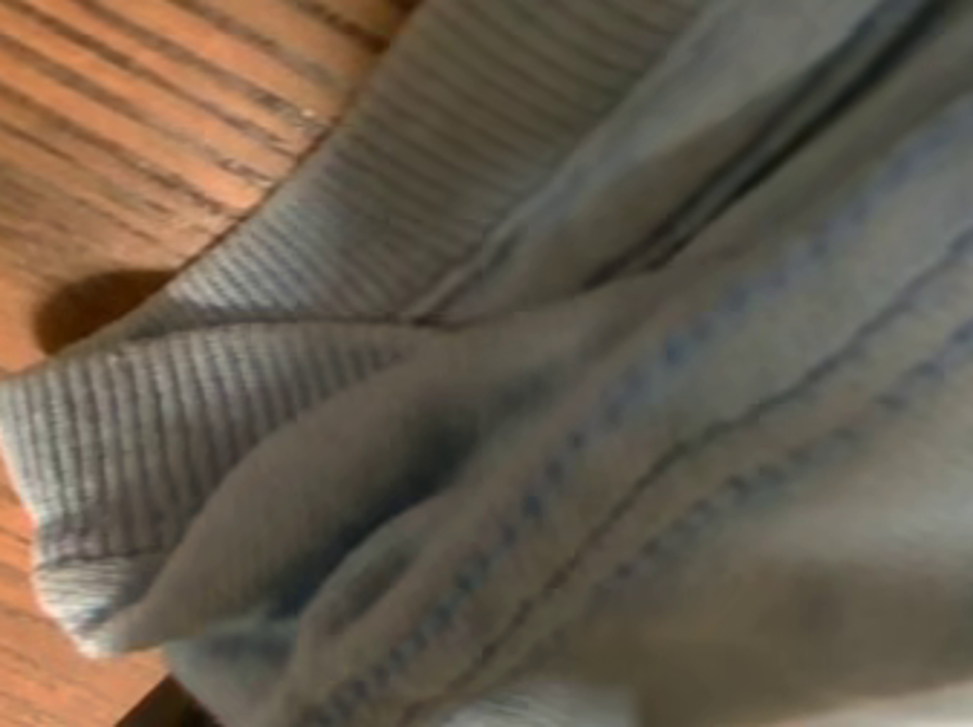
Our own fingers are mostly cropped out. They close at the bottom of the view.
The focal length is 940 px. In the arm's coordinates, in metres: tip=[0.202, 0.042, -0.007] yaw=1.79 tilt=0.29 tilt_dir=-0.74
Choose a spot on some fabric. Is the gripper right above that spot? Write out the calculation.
Fabric: at (720, 396)
Spot straight below the gripper: (396, 661)
Offset right in the picture ≈ 0.024 m
Offset up in the picture ≈ 0.044 m
Picture right, in the arm's axes = (cos(yaw), sin(yaw)) = (cos(1.79), sin(1.79)) = (-0.217, 0.976)
Picture up, in the arm's axes = (-sin(yaw), cos(yaw)) = (-0.976, -0.217)
Move = offset right * picture right + offset up * picture up = 0.024 * (-0.217, 0.976) + 0.044 * (-0.976, -0.217) = (-0.048, 0.014) m
Target = tip + move = (0.202, 0.042) + (-0.048, 0.014) = (0.154, 0.056) m
Length of the move = sqrt((-0.048)^2 + 0.014^2) = 0.050 m
Lined up (within 0.02 m)? 0.050 >= 0.02, so no
